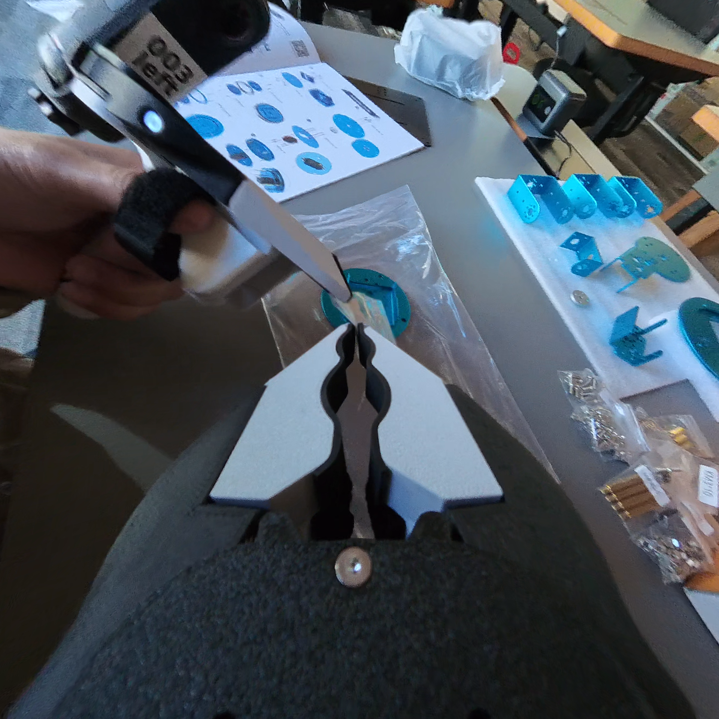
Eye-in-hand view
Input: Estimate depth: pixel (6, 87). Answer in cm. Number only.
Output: 133.1
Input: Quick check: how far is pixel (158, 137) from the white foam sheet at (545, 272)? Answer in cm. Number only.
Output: 36.3
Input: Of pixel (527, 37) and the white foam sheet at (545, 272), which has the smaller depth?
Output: white foam sheet at (545, 272)
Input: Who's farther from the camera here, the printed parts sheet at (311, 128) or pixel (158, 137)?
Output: printed parts sheet at (311, 128)
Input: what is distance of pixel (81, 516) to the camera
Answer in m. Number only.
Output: 0.161
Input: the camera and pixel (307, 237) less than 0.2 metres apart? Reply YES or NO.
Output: YES.
